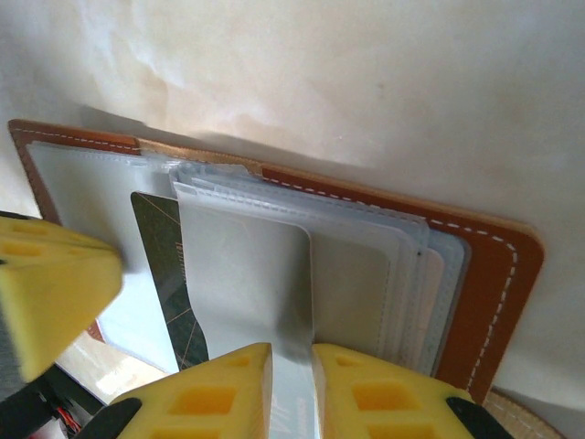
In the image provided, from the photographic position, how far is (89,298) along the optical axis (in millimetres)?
111

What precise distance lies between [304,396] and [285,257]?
0.153 feet

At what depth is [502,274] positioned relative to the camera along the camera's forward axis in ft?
0.21

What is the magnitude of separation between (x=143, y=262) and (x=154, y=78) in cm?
5.5

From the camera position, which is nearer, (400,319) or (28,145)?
(400,319)

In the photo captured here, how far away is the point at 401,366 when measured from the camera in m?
0.08

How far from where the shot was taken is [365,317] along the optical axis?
3.10 inches

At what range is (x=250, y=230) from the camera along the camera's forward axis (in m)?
0.08

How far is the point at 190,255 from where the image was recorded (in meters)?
0.10

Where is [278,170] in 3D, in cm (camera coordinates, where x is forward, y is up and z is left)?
(8.2, 1.2, 0.3)

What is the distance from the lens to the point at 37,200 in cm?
13.5

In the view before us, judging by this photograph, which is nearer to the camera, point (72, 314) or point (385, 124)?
point (385, 124)

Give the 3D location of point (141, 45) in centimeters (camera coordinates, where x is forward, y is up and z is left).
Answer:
(9.2, 4.6, 3.9)

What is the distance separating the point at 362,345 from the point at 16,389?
0.10m

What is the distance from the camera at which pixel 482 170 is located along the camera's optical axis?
0.203 feet

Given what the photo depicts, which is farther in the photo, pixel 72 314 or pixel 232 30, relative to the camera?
pixel 72 314

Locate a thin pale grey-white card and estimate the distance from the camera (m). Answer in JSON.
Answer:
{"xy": [251, 283], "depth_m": 0.090}

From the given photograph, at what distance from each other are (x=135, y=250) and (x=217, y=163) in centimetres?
4.5
